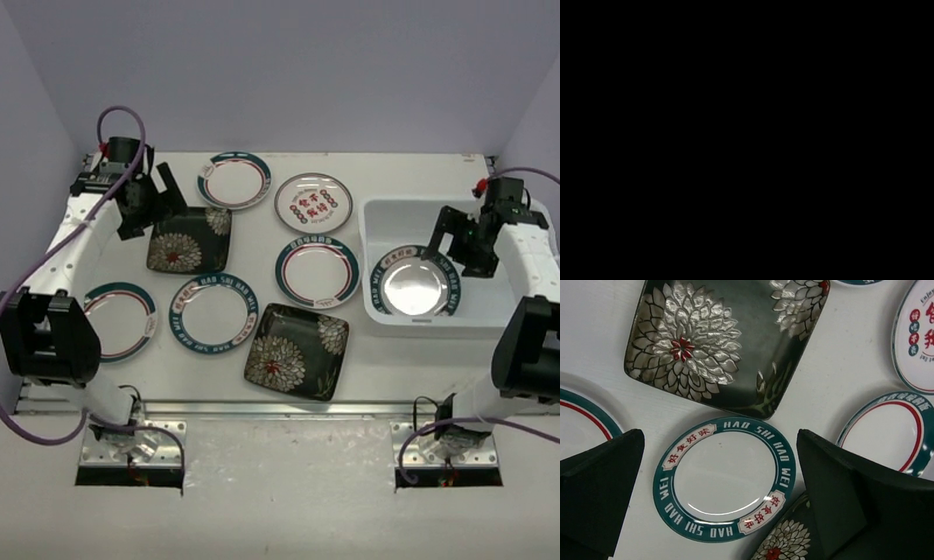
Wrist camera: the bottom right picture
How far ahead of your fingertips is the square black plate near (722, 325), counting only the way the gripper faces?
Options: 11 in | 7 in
7 in

